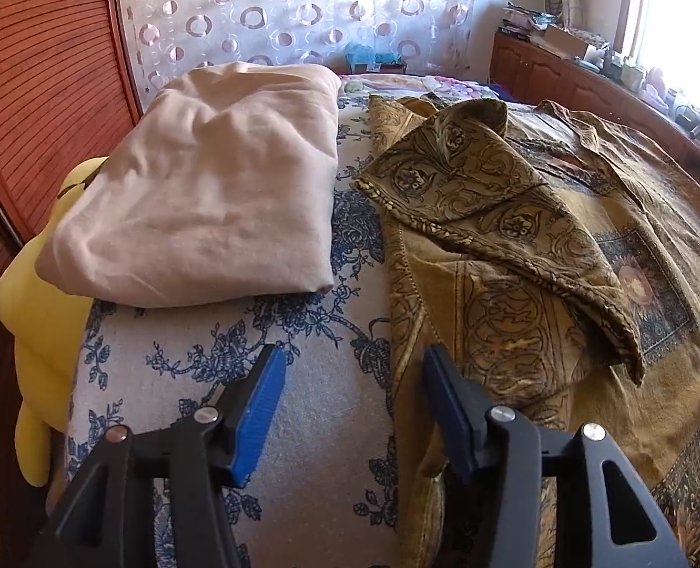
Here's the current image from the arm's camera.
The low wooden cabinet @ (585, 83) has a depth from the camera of 1.056 m.
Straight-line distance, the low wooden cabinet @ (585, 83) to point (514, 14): 0.775 m.
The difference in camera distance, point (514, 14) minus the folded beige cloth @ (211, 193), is 1.152 m.
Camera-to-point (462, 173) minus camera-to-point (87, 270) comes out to 0.042 m.
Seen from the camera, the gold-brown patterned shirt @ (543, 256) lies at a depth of 0.132 m.
